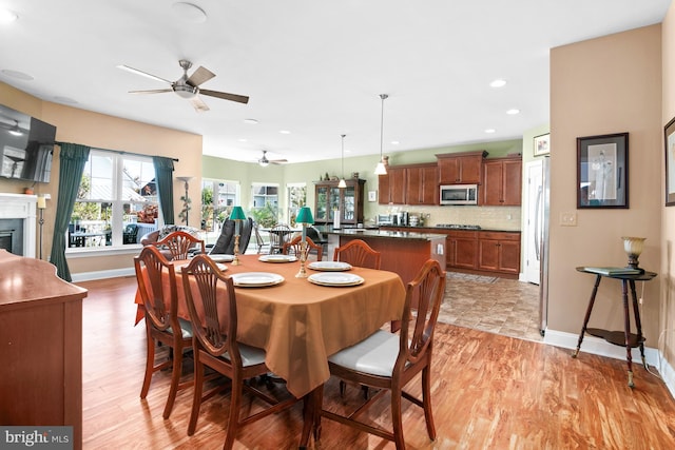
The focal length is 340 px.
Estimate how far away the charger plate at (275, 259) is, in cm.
279.0
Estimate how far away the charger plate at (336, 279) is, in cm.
199.7
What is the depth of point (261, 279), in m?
1.938
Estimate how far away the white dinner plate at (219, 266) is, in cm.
231.2
